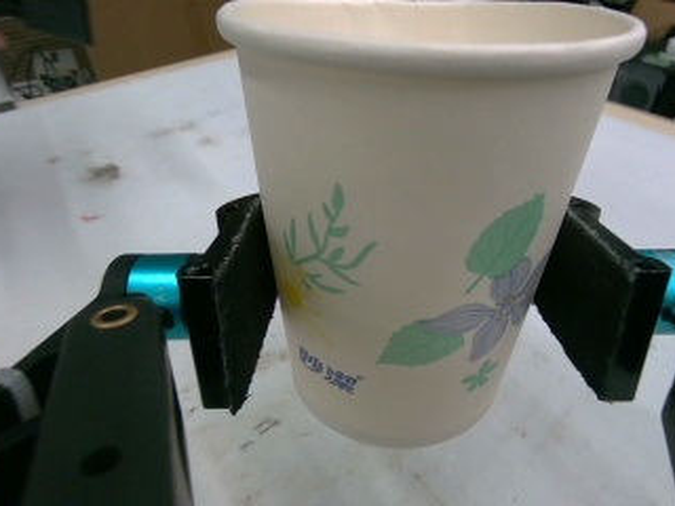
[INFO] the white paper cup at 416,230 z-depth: 69 mm
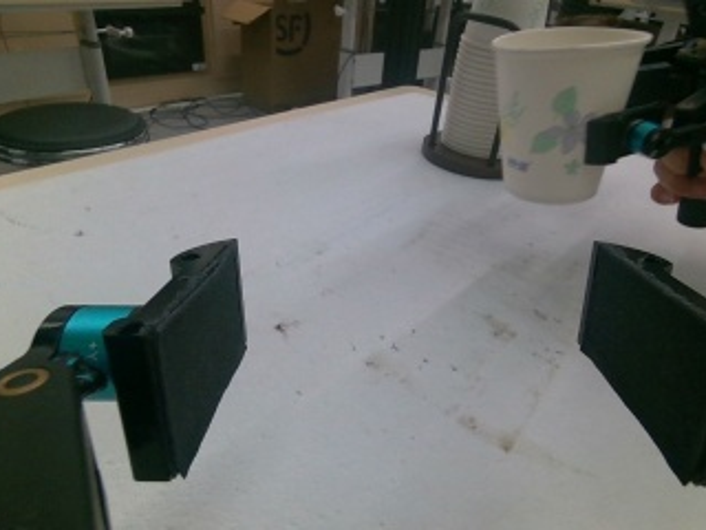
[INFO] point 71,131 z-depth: 1027 mm
